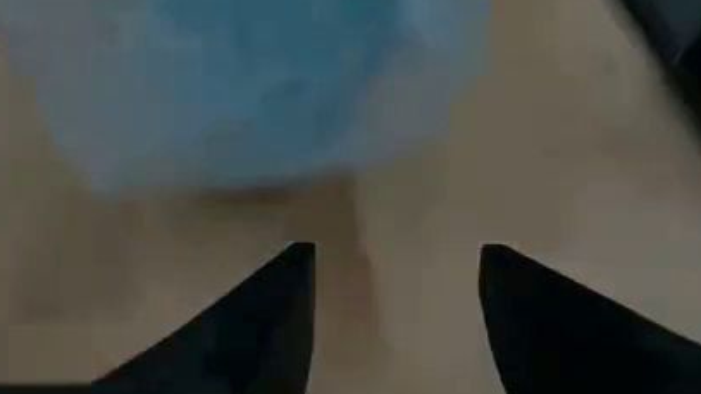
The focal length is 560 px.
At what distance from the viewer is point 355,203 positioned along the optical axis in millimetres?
228

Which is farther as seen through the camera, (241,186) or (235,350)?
(241,186)

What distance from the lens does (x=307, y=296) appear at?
0.300 feet

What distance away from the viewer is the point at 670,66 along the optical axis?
10.12 inches

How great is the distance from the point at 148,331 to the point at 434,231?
0.113 metres

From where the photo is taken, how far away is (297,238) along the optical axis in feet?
0.718

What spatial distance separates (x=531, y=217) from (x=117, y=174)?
17.1cm

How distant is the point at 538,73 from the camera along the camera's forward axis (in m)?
0.272

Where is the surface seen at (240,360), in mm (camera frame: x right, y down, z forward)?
(-12, 18, 62)

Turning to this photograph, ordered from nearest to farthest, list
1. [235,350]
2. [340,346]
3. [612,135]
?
1. [235,350]
2. [340,346]
3. [612,135]

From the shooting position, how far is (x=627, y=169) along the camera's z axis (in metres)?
0.245

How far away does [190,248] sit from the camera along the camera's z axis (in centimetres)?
21.3

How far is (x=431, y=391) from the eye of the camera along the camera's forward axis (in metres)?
0.192

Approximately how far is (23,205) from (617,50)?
0.286m

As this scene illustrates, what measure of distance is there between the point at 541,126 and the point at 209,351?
0.223m

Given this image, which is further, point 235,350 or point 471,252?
point 471,252

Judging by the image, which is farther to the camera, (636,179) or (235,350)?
(636,179)

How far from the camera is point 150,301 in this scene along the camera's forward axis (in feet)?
0.660

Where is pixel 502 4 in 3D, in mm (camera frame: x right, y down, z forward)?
(82, -105, 298)

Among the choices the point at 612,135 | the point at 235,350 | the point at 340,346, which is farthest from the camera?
the point at 612,135

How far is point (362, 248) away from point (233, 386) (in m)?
0.161

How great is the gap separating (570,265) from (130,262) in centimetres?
16.9

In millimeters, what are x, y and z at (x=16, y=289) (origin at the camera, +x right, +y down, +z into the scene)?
(-121, 34, 200)
